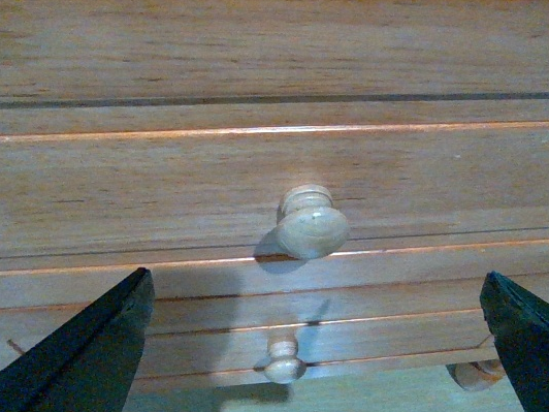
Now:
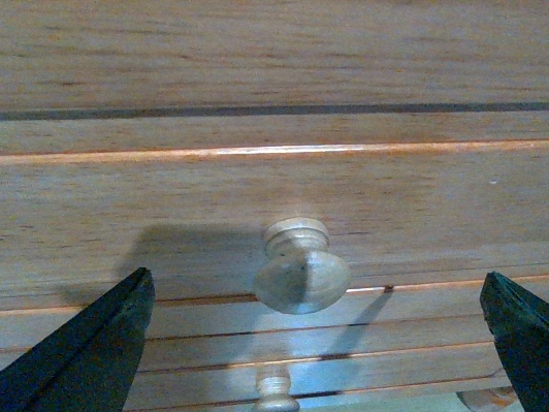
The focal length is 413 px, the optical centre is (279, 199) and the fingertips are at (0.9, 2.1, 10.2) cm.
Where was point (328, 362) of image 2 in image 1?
[331, 327]
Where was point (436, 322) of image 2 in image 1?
[423, 287]
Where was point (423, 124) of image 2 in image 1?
[402, 110]
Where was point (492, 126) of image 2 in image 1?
[453, 111]
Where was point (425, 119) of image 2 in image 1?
[403, 106]
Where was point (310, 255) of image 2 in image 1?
[319, 209]
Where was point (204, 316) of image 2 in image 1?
[229, 275]
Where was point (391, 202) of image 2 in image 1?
[380, 172]
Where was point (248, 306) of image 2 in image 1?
[265, 266]
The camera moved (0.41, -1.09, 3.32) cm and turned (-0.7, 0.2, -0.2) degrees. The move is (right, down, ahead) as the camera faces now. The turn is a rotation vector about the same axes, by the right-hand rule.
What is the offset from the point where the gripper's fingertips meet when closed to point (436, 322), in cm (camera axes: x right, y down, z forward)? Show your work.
Match in image 1: (423, 287)
Lens distortion: small
Corrected for the turn = (423, 287) rotated by (0.7, -0.2, 0.2) degrees = (421, 282)
Disparity in y = 282 - 322 = -40 px
Pixels from centre = 282 - 199 = 83 px
Depth = (focal length * move down - pixels from centre * move ahead) / disparity = (413 * (-1.09) - 83 * 3.32) / (-40) = (-450.17 - 275.56) / (-40) = -725.73 / (-40) = 18.1 cm
Right of the camera = (x - centre x) * depth / focal length = (436 - 279) * 18.1 / 413 = 6.9 cm
Down from the camera = (y - centre y) * depth / focal length = (322 - 199) * 18.1 / 413 = 5.4 cm
From the fingertips = (right, down, depth) - fingertips = (6.9, 5.4, 18.1) - (0.9, 2.1, 10.2) = (6.0, 3.3, 7.9) cm
Between the fingers? no
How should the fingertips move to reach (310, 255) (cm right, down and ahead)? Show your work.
Match in image 1: (319, 209)
Lens distortion: small
Corrected for the turn = (319, 209) rotated by (0.7, -0.2, 0.2) degrees = (318, 204)
Disparity in y = 204 - 255 = -51 px
Pixels from centre = 204 - 199 = 5 px
Depth = (focal length * move down - pixels from centre * move ahead) / disparity = (413 * (-1.09) - 5 * 3.32) / (-51) = (-450.17 - 16.6) / (-51) = -466.77 / (-51) = 9.2 cm
Right of the camera = (x - centre x) * depth / focal length = (310 - 279) * 9.2 / 413 = 0.7 cm
Down from the camera = (y - centre y) * depth / focal length = (255 - 199) * 9.2 / 413 = 1.2 cm
From the fingertips = (right, down, depth) - fingertips = (0.7, 1.2, 9.2) - (0.9, 2.1, 10.2) = (-0.2, -0.9, -1.0) cm
Between the fingers? maybe
